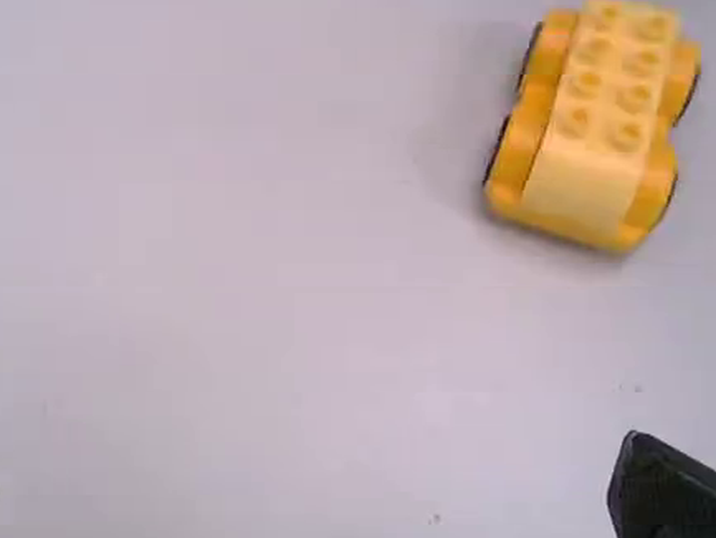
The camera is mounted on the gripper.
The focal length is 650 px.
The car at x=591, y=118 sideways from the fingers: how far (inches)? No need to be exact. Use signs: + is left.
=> -4
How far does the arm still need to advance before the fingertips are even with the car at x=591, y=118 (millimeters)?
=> 138
